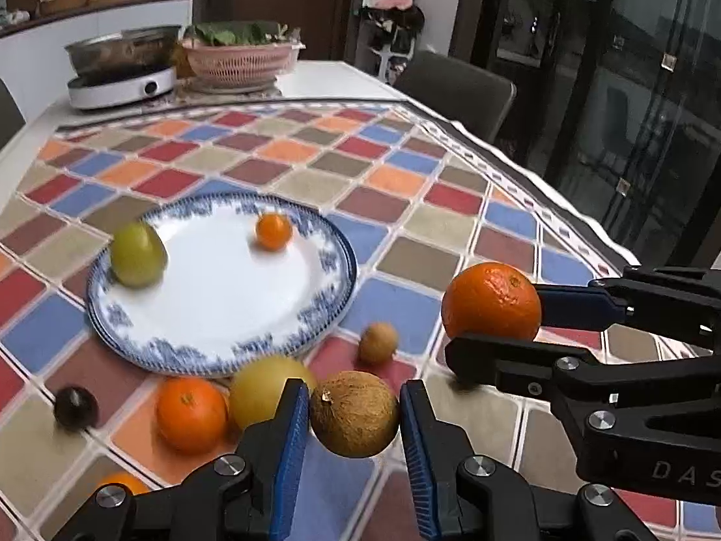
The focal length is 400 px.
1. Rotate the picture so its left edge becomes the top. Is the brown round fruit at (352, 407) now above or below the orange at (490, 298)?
above
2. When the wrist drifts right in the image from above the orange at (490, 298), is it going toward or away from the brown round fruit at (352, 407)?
away from
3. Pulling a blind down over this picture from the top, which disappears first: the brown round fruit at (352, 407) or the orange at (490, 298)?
the orange
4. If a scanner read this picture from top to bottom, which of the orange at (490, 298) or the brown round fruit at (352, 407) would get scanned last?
the brown round fruit
